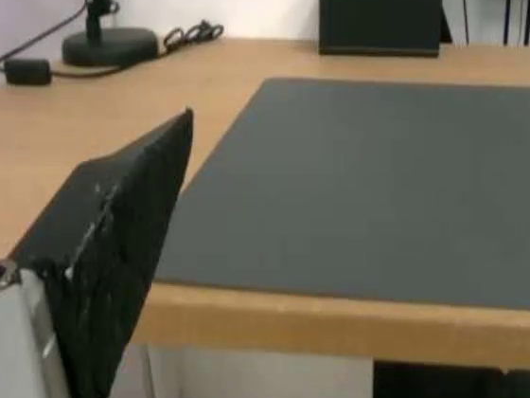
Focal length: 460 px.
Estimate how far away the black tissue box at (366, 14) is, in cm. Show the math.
Physical size ≈ 19.8 cm
Endpoints: (320, 13), (440, 16)
Apparent size = sqrt((440 - 320)^2 + (16 - 13)^2) = 120 px
Depth = focal length * physical size / apparent size = 460 * 19.8 / 120 = 75.9 cm
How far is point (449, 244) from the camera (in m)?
0.322
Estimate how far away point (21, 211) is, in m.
0.355
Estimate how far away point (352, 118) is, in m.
0.524
